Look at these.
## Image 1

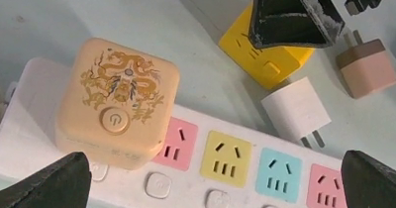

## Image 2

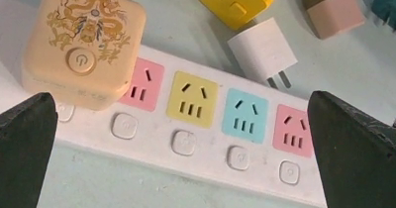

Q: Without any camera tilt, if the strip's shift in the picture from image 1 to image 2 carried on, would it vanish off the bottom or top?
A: top
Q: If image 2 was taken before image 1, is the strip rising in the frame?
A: no
